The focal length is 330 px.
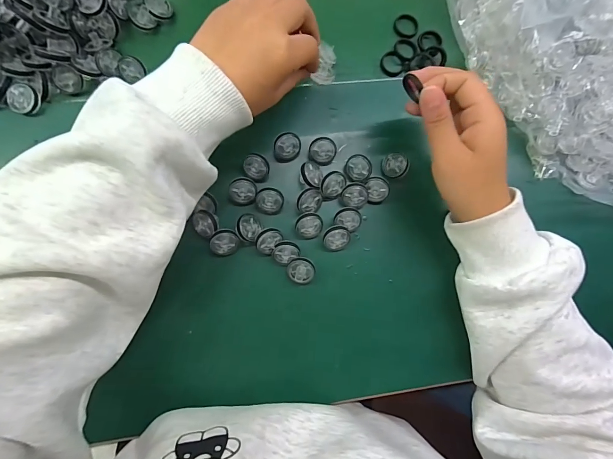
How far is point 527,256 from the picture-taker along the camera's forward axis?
243mm

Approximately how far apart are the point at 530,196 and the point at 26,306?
0.408 meters

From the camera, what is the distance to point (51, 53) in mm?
296

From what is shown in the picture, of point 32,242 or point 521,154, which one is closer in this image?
point 32,242

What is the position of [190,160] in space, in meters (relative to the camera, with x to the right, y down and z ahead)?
(-0.074, -0.045, 0.215)

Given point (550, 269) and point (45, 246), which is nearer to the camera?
point (45, 246)

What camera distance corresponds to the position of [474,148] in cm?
23.0

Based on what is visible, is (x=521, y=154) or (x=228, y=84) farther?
(x=521, y=154)

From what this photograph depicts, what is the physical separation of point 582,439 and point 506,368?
0.070 m

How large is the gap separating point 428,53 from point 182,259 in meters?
0.309

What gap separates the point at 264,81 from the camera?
22.7 centimetres

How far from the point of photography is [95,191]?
0.645ft

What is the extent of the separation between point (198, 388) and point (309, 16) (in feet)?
1.045

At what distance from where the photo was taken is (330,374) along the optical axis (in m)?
0.300

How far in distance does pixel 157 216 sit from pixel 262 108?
0.110 m

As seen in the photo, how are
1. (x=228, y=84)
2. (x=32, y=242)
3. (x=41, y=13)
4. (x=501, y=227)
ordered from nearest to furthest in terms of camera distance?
(x=32, y=242)
(x=228, y=84)
(x=501, y=227)
(x=41, y=13)

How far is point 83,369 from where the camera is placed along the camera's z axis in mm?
215

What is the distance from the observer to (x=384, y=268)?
0.314 metres

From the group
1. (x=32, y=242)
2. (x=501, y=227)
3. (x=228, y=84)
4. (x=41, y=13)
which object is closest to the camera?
(x=32, y=242)

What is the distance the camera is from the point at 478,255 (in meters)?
0.262

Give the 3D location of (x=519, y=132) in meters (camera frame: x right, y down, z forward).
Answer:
(0.214, -0.098, 0.319)

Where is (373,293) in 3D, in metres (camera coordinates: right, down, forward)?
(0.064, 0.061, 0.310)

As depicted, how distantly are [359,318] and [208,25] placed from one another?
26.6cm
